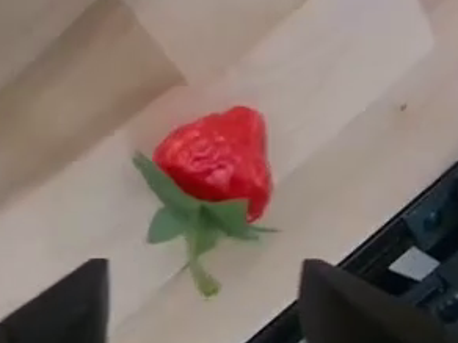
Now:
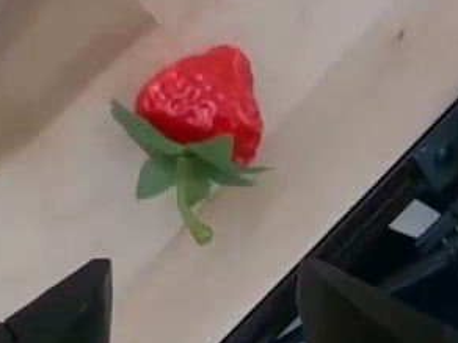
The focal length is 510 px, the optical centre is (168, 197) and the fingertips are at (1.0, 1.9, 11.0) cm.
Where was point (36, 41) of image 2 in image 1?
[70, 88]
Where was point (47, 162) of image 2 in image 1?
[66, 199]
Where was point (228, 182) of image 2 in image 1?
[235, 234]
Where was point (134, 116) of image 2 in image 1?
[155, 168]
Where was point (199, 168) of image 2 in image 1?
[210, 220]
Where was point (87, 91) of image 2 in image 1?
[111, 135]
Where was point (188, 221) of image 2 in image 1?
[194, 270]
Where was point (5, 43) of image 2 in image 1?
[41, 87]
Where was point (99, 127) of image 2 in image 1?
[119, 171]
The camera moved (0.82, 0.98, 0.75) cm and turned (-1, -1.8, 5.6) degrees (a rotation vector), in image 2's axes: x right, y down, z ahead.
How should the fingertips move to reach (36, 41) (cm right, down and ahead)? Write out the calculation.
Match in image 1: (70, 88)
Lens distortion: small
With the camera's turn undone = (70, 88) rotated by (1, 1.8, -5.6) degrees = (76, 89)
Shift in y = 89 − 41 = 48 px
Pixels from centre = 89 − 197 = -108 px
Depth = (focal length × move down − pixels from centre × move ahead) / shift = (510 × 0.98 − (-108) × 0.75) / 48 = (499.8 − (-81)) / 48 = 580.8 / 48 = 12.1 cm
Right of the camera = (x − centre x) × depth / focal length = (36 − 168) × 12.1 / 510 = -3.1 cm
Down from the camera = (y − centre y) × depth / focal length = (41 − 197) × 12.1 / 510 = -3.7 cm
From the fingertips = (right, down, depth) − fingertips = (-3.1, -3.7, 12.1) − (1.0, 1.9, 11.0) = (-4.1, -5.6, 1.1) cm
Between the fingers? no
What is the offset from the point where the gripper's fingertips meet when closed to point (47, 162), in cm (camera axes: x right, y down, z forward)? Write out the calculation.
Match in image 1: (66, 199)
Lens distortion: small
With the camera's turn undone = (66, 199) rotated by (1, 1.8, -5.6) degrees = (83, 199)
Shift in y = 199 − 162 = 37 px
Pixels from centre = 199 − 197 = 2 px
Depth = (focal length × move down − pixels from centre × move ahead) / shift = (510 × 0.98 − 2 × 0.75) / 37 = (499.8 − 1.5) / 37 = 498.3 / 37 = 13.5 cm
Right of the camera = (x − centre x) × depth / focal length = (47 − 168) × 13.5 / 510 = -3.2 cm
Down from the camera = (y − centre y) × depth / focal length = (162 − 197) × 13.5 / 510 = -0.9 cm
From the fingertips = (right, down, depth) − fingertips = (-3.2, -0.9, 13.5) − (1.0, 1.9, 11.0) = (-4.2, -2.8, 2.5) cm
Between the fingers? no
